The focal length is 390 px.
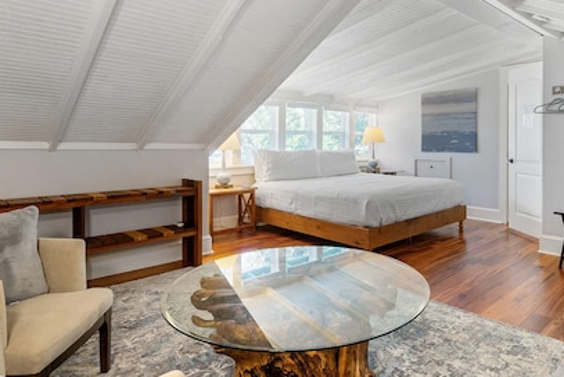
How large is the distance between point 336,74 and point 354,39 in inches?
51.6

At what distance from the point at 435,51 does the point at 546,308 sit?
3230 mm

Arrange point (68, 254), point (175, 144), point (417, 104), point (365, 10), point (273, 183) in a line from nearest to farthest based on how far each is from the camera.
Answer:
1. point (68, 254)
2. point (365, 10)
3. point (175, 144)
4. point (273, 183)
5. point (417, 104)

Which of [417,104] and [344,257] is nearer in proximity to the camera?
[344,257]

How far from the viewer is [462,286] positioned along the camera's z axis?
312cm

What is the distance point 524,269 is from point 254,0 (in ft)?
10.7

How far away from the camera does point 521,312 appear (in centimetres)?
260

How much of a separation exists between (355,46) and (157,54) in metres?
2.35

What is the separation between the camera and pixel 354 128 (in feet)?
22.9

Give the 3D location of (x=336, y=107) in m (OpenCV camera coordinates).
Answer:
(0.97, -1.43, 6.69)

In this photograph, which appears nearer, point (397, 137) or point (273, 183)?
point (273, 183)

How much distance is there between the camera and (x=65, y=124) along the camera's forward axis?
10.2 feet

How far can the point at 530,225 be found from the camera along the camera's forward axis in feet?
14.8

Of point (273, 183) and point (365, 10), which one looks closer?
point (365, 10)

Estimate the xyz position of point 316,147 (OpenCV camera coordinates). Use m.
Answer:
(0.62, -0.70, 6.55)

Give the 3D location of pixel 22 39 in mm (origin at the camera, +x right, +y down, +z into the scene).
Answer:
(-1398, -834, 2356)

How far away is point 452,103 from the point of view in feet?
19.1

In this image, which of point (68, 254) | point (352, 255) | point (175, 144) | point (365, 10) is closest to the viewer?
point (68, 254)

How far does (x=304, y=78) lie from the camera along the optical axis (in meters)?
5.46

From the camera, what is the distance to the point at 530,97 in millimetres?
4358

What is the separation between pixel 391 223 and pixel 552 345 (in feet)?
6.58

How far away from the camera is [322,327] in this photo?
1717mm

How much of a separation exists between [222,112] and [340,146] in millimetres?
3654
